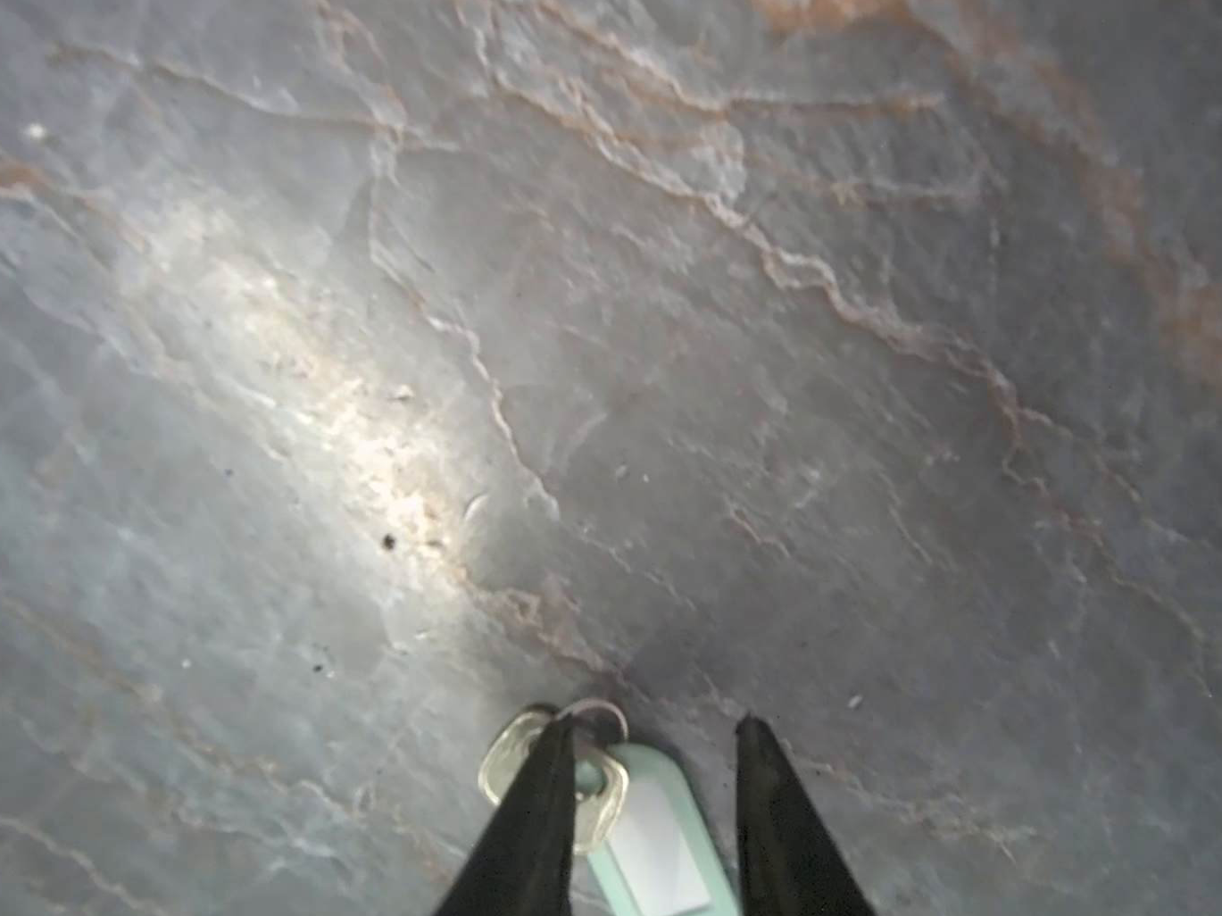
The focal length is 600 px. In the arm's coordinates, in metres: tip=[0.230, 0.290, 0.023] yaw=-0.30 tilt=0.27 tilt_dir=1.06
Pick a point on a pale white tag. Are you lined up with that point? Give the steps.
Pale white tag: at (647, 844)
Going straight down, the gripper lands at: (642, 703)
Error right in the image ~ 0.000 m
Error up in the image ~ -0.027 m
Image right, in the arm's axes = (cos(yaw), sin(yaw)) = (cos(-0.30), sin(-0.30)) = (0.955, -0.296)
Image up, in the arm's axes = (-sin(yaw), cos(yaw)) = (0.296, 0.955)
Move = error right * image right + error up * image up = 0.000 * (0.955, -0.296) + (-0.027) * (0.296, 0.955) = (-0.008, -0.026) m
Goal = tip + move = (0.230, 0.290) + (-0.008, -0.026) = (0.222, 0.264) m
Length of the move = sqrt((-0.008)**2 + (-0.026)**2) = 0.027 m
Lined up (within 0.02 m)? 0.027 >= 0.02, so no
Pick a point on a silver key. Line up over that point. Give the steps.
Silver key: at (600, 773)
Going straight down, the gripper lands at: (642, 703)
Error right in the image ~ -0.008 m
Error up in the image ~ -0.012 m
Image right, in the arm's axes = (cos(yaw), sin(yaw)) = (cos(-0.30), sin(-0.30)) = (0.955, -0.296)
Image up, in the arm's axes = (-sin(yaw), cos(yaw)) = (0.296, 0.955)
Move = error right * image right + error up * image up = -0.008 * (0.955, -0.296) + (-0.012) * (0.296, 0.955) = (-0.011, -0.009) m
Goal = tip + move = (0.230, 0.290) + (-0.011, -0.009) = (0.219, 0.281) m
Length of the move = sqrt((-0.011)**2 + (-0.009)**2) = 0.014 m
Lined up already (within 0.02 m)? 0.014 < 0.02, so yes
